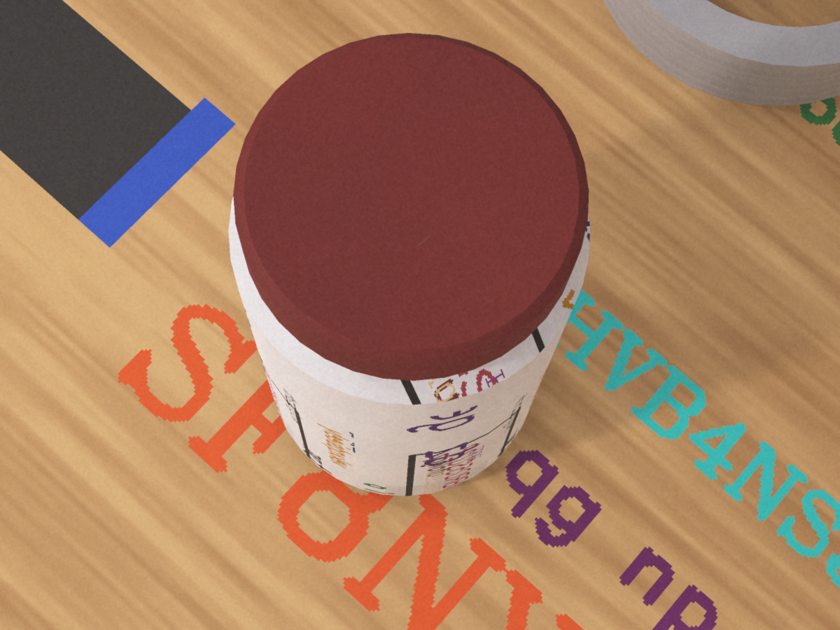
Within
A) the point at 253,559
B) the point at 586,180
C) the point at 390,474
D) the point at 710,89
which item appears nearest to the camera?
the point at 586,180

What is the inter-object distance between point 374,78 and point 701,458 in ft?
0.512

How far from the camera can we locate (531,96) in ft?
0.829

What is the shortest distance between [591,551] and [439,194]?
13.9cm

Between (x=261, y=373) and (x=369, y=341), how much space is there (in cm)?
13.1

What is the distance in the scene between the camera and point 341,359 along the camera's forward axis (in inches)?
9.68

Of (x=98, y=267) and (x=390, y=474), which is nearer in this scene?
(x=390, y=474)

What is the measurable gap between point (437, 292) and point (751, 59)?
0.164m

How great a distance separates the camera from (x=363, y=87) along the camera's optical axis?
252 mm

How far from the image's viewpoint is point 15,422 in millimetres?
360

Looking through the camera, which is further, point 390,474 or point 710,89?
point 710,89

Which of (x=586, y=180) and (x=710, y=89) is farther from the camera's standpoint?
(x=710, y=89)

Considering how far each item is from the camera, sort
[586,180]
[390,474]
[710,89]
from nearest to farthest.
[586,180] < [390,474] < [710,89]

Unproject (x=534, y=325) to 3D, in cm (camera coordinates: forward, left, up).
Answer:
(24.8, -2.0, -0.2)

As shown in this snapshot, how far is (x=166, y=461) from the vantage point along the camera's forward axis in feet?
1.174

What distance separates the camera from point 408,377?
0.248 metres

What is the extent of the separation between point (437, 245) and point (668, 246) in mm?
148

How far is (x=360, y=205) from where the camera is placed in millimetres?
246

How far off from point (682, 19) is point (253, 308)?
16.7 centimetres

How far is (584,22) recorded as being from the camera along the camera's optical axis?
0.397 metres

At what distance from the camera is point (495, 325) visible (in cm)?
24.0

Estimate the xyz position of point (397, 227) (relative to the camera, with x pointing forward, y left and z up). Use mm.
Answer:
(245, 4, 15)

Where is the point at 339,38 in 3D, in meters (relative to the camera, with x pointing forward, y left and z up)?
(0.393, 0.022, 0.077)
